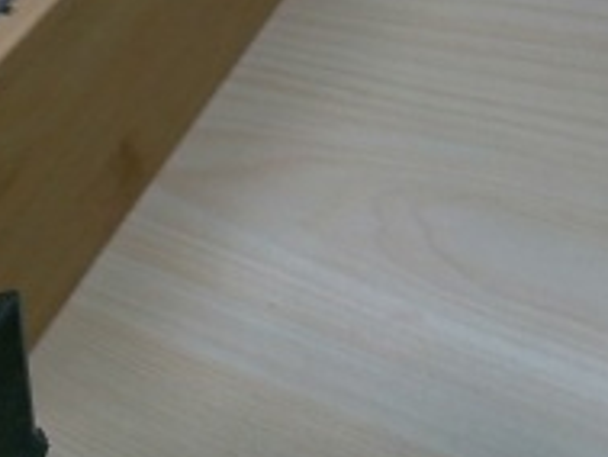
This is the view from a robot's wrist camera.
Depth estimate for the point at (x=213, y=123), please. Measure in centimetres. Round it.
approx. 25 centimeters
Based on this photo, what's the distance between the point at (x=213, y=123) and the point at (x=525, y=403), in centimetres? Round it.
approx. 14 centimeters
Distance of the point at (x=294, y=120) relative to the point at (x=506, y=43), in centimetres? Round it.
approx. 8 centimeters
What is the depth value of the point at (x=213, y=339), in centimetres? Round it.
approx. 20 centimeters
I need to know which is nearer the camera, the point at (x=525, y=403) or the point at (x=506, y=43).
the point at (x=525, y=403)
How far off is the point at (x=294, y=120) from whoever took this picture, in centimetres? Round it.
approx. 24 centimeters
